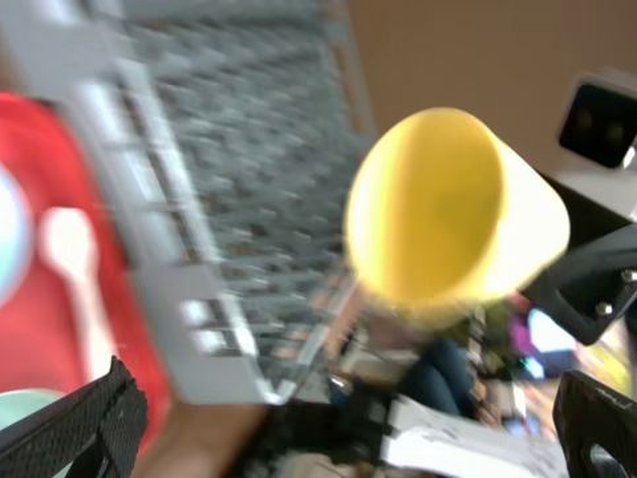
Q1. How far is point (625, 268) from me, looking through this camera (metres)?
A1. Close to 0.184 metres.

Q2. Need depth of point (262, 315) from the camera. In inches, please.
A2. Roughly 20.0 inches from the viewpoint.

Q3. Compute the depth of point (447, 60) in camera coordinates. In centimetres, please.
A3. Somewhere near 80.0 centimetres.

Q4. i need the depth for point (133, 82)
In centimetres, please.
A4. Close to 30.4 centimetres.

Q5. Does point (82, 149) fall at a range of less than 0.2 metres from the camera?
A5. no

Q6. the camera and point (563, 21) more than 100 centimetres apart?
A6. no

